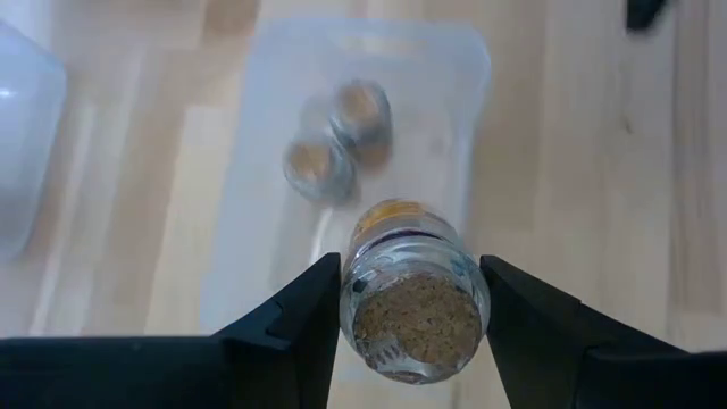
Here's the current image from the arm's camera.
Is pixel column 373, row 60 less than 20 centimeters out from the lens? No.
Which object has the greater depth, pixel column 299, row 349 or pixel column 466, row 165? Pixel column 466, row 165.
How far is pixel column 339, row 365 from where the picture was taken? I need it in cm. 26.5 centimeters.
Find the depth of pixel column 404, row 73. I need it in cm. 28.7 centimeters.
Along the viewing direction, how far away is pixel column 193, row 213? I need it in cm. 29.0 centimeters.
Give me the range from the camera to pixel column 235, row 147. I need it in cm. 29.3 centimeters.
